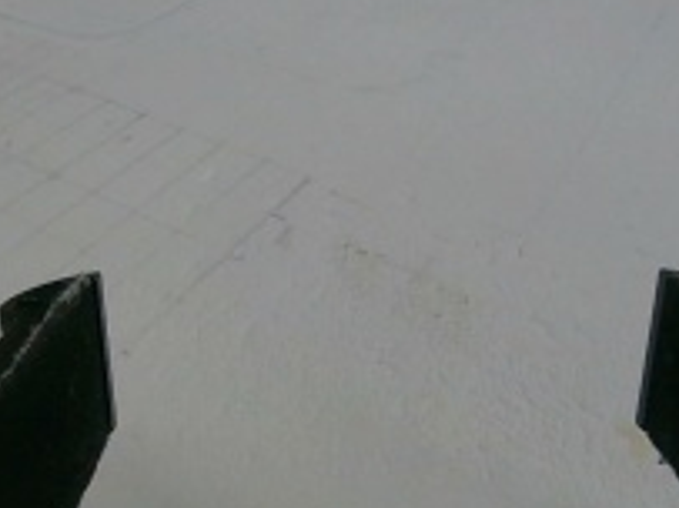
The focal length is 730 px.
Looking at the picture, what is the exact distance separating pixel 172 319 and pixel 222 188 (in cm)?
6.3

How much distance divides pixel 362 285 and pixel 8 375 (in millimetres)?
154

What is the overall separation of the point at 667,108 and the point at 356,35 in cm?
13.8

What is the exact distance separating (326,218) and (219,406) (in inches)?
3.19

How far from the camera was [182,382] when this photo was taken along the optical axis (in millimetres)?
190

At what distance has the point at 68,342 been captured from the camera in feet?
0.28

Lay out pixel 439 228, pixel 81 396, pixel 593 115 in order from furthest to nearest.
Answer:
1. pixel 593 115
2. pixel 439 228
3. pixel 81 396

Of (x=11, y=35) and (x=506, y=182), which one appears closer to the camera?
(x=506, y=182)

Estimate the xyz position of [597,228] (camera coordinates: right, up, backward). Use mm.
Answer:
(84, 8, -243)

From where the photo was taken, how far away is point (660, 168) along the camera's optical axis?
0.27 meters

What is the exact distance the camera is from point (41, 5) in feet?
1.20

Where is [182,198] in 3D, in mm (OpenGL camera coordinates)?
(-54, 19, -248)

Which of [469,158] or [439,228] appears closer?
[439,228]

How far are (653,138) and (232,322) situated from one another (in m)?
0.18

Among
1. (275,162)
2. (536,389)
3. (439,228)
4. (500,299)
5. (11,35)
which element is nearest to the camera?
(536,389)

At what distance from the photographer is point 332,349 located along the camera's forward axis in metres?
0.20

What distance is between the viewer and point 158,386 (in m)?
0.19

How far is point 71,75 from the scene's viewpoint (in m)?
0.31

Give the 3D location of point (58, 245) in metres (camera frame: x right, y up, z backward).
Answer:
(-0.090, 0.003, -0.229)

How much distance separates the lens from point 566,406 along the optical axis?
0.19 metres

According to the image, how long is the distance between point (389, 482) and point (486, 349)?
0.05 m

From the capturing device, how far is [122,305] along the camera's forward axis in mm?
210

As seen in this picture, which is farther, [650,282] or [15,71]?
[15,71]
